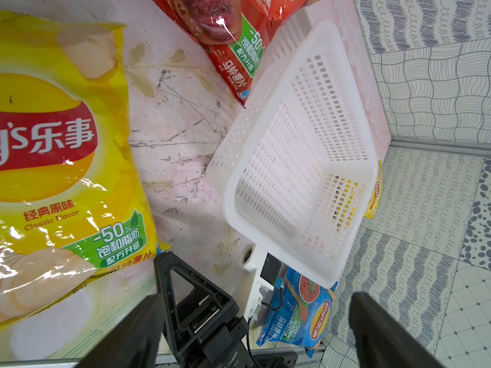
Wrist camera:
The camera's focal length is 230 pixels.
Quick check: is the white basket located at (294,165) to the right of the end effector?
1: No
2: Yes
2: Yes
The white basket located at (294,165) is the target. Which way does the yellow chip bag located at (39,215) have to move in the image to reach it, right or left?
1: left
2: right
2: right
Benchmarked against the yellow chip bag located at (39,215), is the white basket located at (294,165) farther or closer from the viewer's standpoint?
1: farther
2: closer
1: farther
